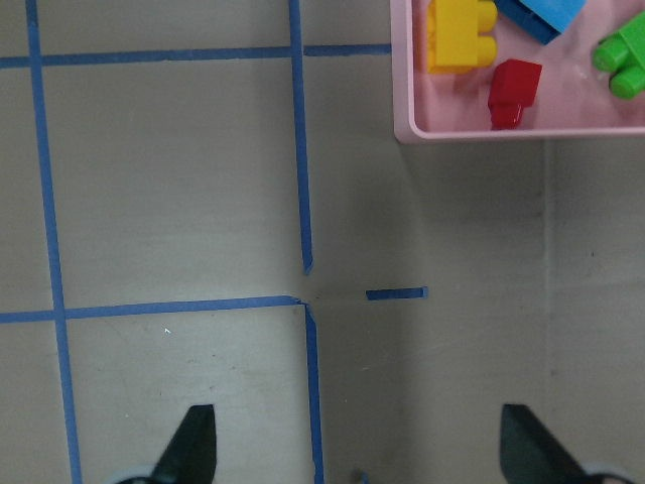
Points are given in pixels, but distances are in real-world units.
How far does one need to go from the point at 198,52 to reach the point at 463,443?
1.526ft

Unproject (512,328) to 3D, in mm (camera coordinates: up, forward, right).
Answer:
(-85, 473, 189)

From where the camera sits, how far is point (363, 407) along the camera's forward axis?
0.472 meters

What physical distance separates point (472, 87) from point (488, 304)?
213 millimetres

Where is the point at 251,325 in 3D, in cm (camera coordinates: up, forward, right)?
(-8.0, 46.0, -7.2)

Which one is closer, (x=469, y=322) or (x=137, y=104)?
(x=137, y=104)

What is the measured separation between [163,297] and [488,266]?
0.321m

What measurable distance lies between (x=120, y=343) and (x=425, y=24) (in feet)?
1.386

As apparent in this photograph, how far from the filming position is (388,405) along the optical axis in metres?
0.473

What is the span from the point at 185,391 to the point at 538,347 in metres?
0.358

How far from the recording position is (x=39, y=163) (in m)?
0.438

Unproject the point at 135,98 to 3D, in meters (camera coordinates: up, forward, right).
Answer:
(0.136, 0.437, -0.177)

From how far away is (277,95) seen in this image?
1.453ft

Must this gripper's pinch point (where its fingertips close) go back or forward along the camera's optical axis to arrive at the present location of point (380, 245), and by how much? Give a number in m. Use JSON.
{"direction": "forward", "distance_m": 0.299}

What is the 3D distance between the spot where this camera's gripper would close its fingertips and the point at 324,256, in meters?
0.301

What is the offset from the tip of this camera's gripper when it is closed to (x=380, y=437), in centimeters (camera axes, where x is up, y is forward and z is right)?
(-13.9, 31.5, 4.4)

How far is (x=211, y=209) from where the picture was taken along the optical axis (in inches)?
17.67

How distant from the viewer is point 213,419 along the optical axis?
142 mm

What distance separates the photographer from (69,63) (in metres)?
0.431

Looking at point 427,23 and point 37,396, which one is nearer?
point 427,23

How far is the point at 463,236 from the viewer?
46.2 centimetres

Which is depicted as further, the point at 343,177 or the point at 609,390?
the point at 609,390

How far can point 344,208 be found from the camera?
0.455 metres

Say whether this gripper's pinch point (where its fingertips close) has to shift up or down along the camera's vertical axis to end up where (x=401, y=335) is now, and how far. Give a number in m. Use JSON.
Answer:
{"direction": "down", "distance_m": 0.034}

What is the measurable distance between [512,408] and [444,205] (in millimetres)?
337
